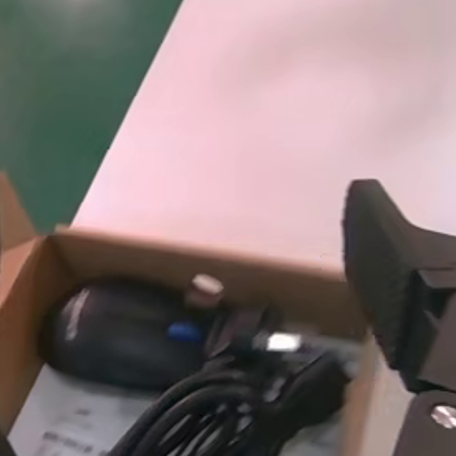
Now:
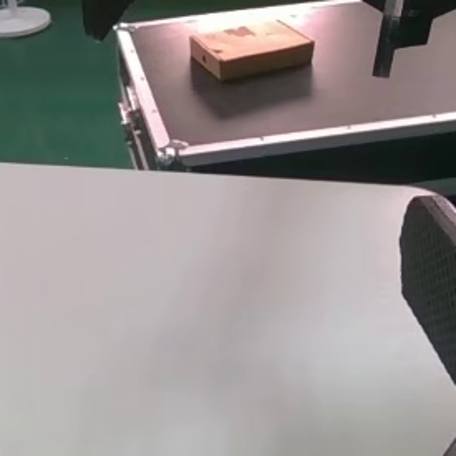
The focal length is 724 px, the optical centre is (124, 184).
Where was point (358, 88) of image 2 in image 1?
out of view
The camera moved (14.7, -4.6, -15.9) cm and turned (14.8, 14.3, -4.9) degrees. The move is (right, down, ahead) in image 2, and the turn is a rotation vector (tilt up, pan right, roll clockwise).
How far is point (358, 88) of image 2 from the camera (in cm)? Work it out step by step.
Same point in image 1: out of view, so can't triangulate
Depth by eye ≈ 155.2 cm
